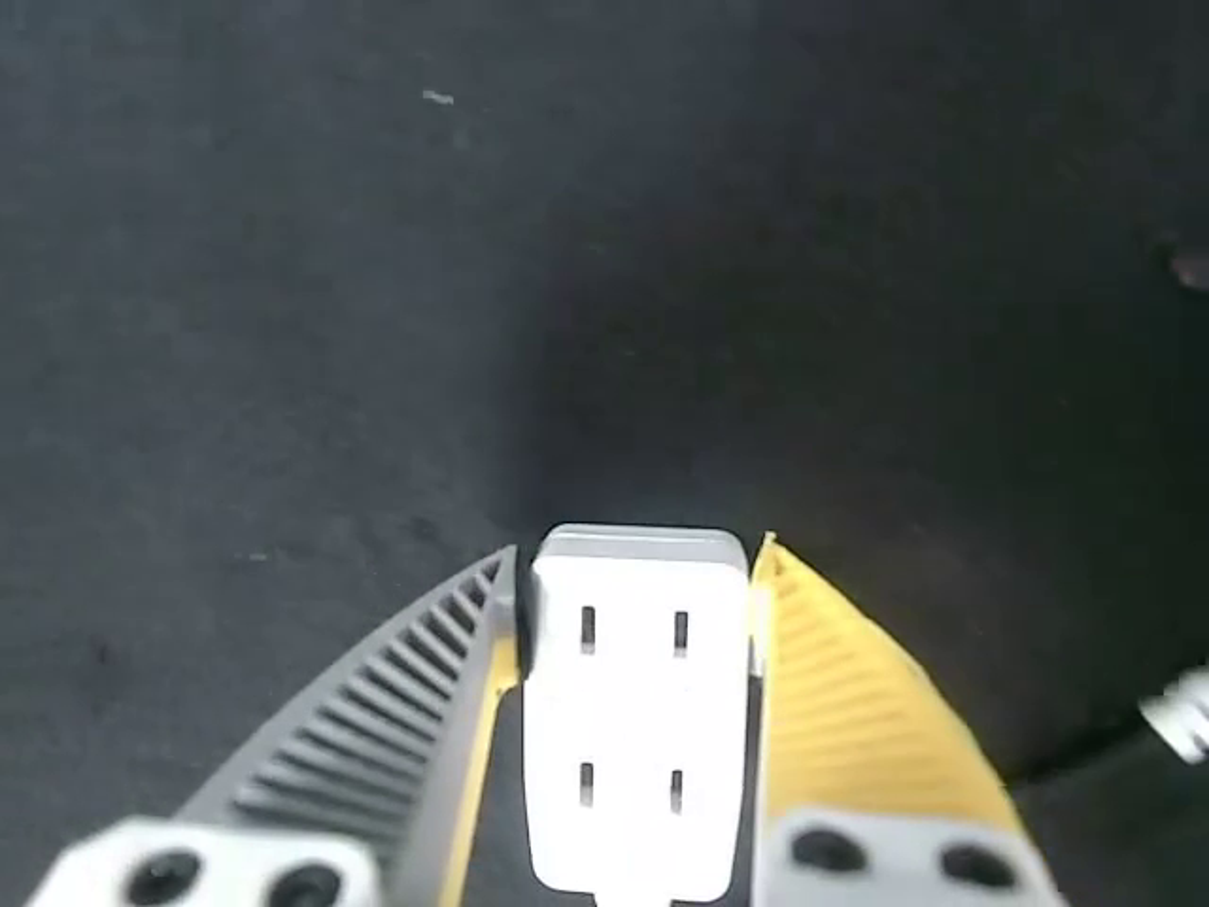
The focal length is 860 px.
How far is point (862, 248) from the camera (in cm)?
10.3
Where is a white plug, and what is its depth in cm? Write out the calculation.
Pixel: (635, 688)
Endpoints: (525, 713), (746, 721)
Size in pixels = sqrt((746 - 525)^2 + (721 - 713)^2) = 221 px
Physical size ≈ 3.0 cm
Depth = focal length * physical size / size in pixels = 860 * 3.0 / 221 = 11.7 cm
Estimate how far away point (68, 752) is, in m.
0.137
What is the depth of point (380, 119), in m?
0.102
